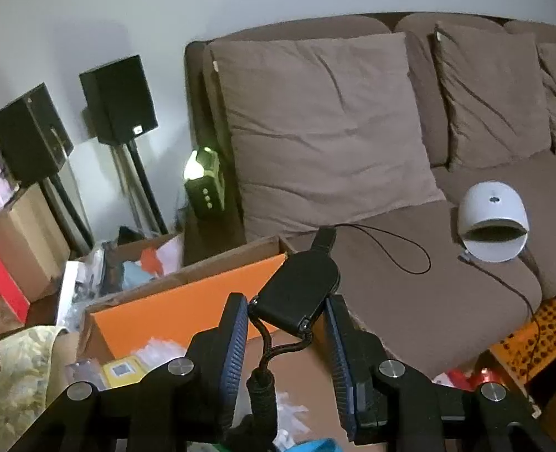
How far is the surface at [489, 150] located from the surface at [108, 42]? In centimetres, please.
Around 126.1cm.
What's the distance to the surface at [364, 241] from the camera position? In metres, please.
Somewhere near 0.755m.
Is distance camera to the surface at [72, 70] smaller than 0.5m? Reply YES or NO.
NO
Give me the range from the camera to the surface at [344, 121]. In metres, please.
Estimated at 0.816m.
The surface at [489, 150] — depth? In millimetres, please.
924mm or so.
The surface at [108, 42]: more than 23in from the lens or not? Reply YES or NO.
YES
